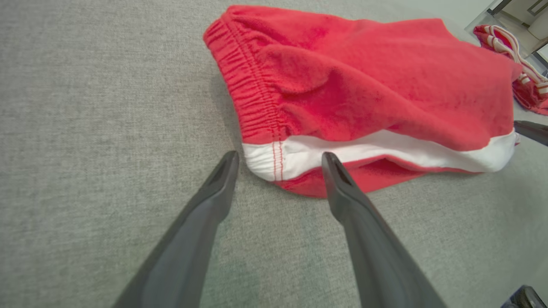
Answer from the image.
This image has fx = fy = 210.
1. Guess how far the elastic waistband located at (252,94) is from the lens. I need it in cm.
Around 10.2 cm.
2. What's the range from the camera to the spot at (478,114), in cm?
Around 14.6 cm.
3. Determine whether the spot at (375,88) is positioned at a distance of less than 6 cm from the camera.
No.
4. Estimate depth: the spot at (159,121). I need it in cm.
Around 11.7 cm.
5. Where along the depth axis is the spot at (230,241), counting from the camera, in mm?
Around 104 mm.
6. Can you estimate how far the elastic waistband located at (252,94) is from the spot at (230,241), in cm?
Around 7.4 cm.
